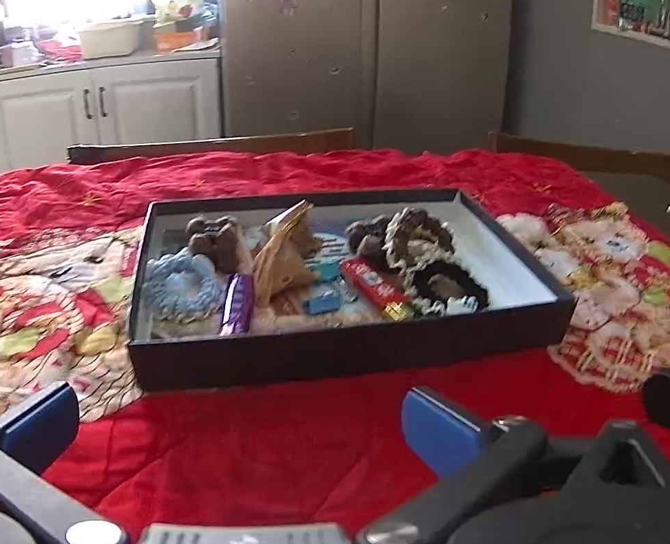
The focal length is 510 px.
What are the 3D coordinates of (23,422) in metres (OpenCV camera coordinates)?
(-0.069, 0.035, 0.097)

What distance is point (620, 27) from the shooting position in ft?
3.63

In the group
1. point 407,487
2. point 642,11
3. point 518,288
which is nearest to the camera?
point 407,487

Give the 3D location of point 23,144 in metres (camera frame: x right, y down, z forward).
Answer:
(-1.155, -0.485, 1.624)

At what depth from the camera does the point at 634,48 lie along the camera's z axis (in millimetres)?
1076

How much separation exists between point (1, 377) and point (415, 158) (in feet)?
1.99

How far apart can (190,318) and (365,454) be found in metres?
0.17

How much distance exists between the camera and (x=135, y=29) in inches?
65.34

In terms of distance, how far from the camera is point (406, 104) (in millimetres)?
1530

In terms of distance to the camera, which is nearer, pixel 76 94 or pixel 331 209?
pixel 331 209

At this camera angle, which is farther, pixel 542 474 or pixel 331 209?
pixel 331 209

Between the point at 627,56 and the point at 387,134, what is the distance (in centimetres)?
78.3

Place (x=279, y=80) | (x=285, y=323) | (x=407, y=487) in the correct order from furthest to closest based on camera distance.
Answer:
(x=279, y=80) > (x=285, y=323) > (x=407, y=487)

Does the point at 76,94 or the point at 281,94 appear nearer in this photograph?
the point at 281,94

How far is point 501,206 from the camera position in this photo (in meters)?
0.60

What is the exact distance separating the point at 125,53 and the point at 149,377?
5.740 feet

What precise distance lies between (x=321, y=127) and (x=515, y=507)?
1518 millimetres

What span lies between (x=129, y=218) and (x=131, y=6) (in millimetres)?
1777

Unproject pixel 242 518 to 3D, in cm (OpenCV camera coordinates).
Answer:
(-4.3, 12.5, 23.5)

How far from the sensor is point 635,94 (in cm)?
111.2

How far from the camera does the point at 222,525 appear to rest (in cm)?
23.0

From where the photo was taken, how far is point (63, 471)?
0.24 m

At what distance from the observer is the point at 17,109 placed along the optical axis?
155.0 centimetres
